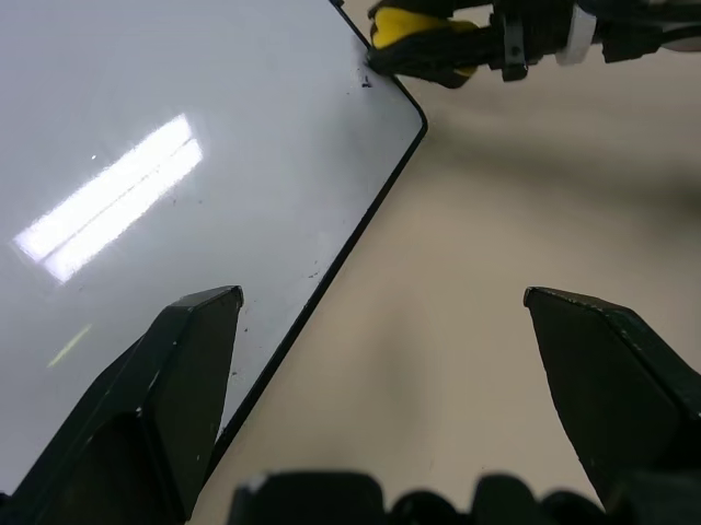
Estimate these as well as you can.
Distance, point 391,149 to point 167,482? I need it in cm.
The Euclidean distance from point 391,149 to point 167,482 measures 21.7 centimeters.
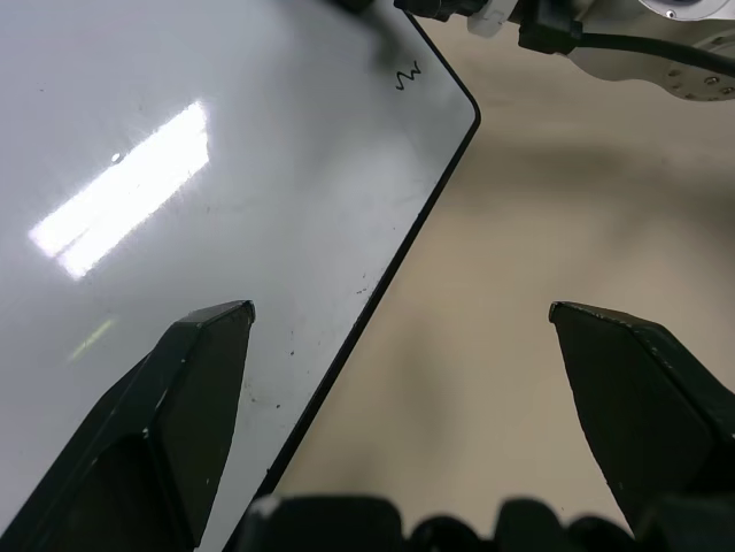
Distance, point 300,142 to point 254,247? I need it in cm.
The Euclidean distance from point 300,142 to point 254,247 measures 5.2 centimeters.
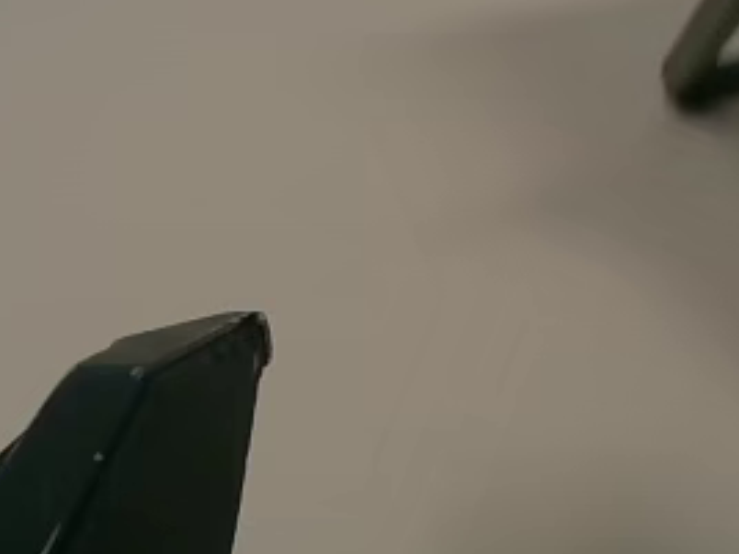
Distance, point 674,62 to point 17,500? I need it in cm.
The Euclidean distance from point 674,62 to point 17,500 measures 21.7 centimeters.
